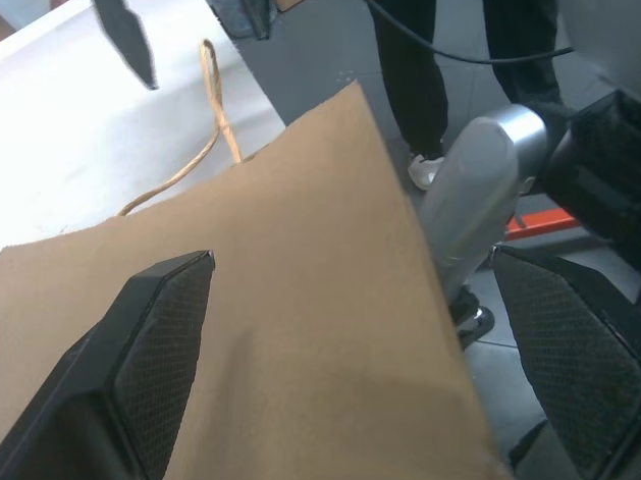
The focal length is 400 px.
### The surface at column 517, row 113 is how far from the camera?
About 34.7 centimeters.

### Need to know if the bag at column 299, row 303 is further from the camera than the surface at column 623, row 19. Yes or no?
No.

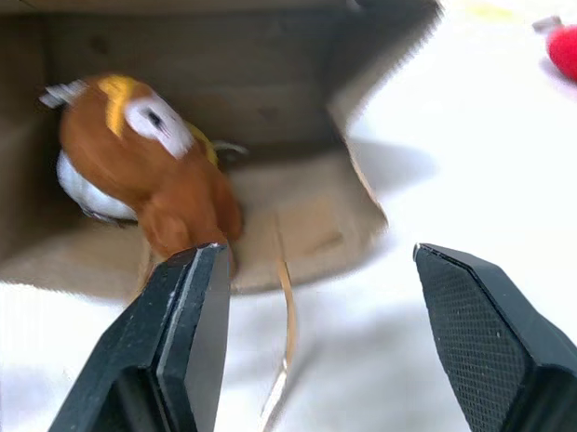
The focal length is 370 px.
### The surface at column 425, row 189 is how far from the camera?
About 24.7 centimeters.

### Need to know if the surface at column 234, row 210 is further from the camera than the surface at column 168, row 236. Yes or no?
Yes.

